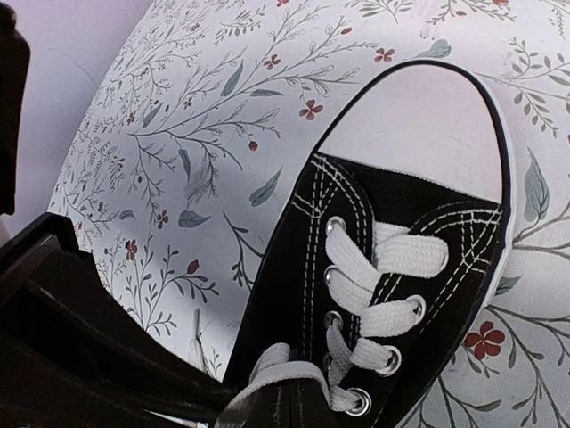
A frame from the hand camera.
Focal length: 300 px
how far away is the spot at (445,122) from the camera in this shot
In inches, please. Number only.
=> 3.3
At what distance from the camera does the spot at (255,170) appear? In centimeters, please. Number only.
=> 17.8
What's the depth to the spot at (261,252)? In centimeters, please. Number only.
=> 16.0
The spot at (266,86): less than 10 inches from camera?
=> yes
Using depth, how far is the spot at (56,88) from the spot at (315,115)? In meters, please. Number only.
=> 0.557
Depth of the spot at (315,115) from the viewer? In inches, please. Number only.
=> 6.5
